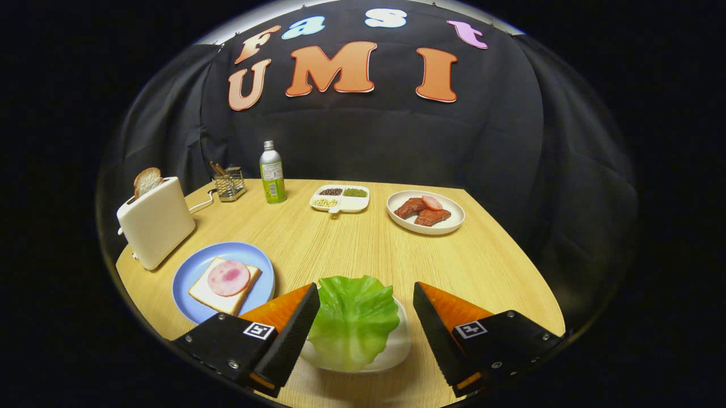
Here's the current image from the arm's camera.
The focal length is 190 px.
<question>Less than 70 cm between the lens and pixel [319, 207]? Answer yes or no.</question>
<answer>Yes</answer>
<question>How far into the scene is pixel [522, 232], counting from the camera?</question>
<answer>Approx. 72.0 cm</answer>
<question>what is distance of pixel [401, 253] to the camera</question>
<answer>Approx. 33.3 cm</answer>
